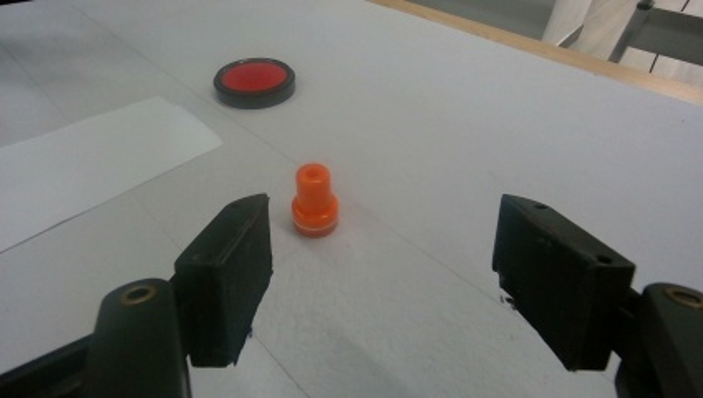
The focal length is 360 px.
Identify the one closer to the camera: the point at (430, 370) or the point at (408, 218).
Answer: point at (430, 370)
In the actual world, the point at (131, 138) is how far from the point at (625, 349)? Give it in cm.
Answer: 29.9
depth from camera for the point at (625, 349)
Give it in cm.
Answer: 6.5
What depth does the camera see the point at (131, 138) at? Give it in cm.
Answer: 26.4
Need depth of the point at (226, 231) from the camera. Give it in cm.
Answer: 7.9
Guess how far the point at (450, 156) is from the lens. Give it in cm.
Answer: 25.7
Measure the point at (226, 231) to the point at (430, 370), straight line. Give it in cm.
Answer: 11.7
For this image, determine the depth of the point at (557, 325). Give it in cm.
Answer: 7.4
